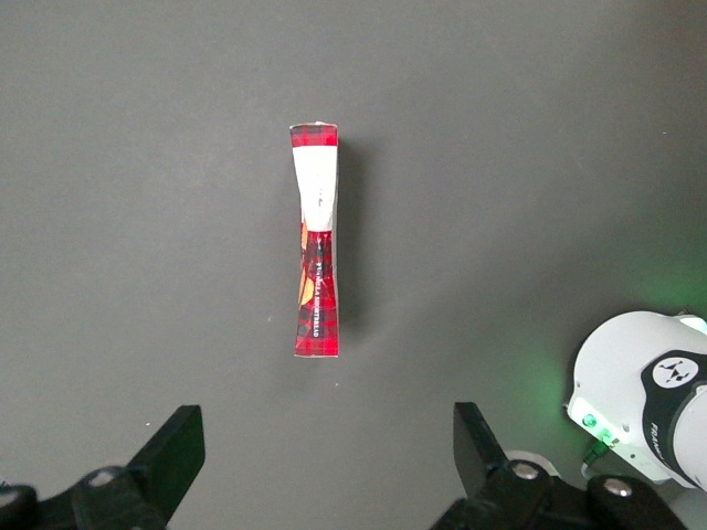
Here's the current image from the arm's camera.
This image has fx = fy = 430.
The spot at <390, 251> sits 48.9 centimetres from the camera.
The spot at <104, 443> lies at a distance from the spot at <390, 251> of about 42.8 centimetres.
The distance from the camera to the spot at <53, 35> is 44.3 centimetres.
In the depth comparison of the spot at <104, 443> and the spot at <95, 50>, the closer one is the spot at <95, 50>.
The straight-line distance between the spot at <568, 203> and the spot at <95, 50> is 53.7 centimetres.
The depth of the spot at <333, 98> is 45.8 centimetres.
The direct distance between the spot at <452, 328> and the spot at <53, 35> works out to 53.3 centimetres.
